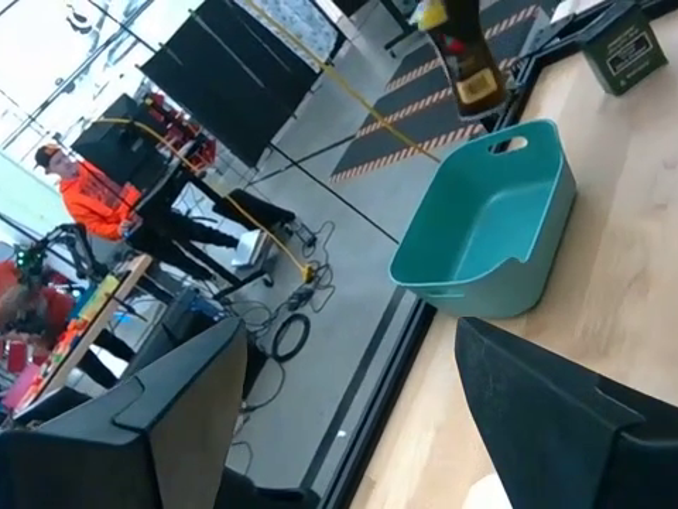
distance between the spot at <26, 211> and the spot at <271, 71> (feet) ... 10.1
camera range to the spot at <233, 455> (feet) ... 7.1
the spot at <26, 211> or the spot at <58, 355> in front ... spot at <58, 355>
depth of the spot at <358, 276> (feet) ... 7.9
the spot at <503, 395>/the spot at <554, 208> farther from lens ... spot at <554, 208>
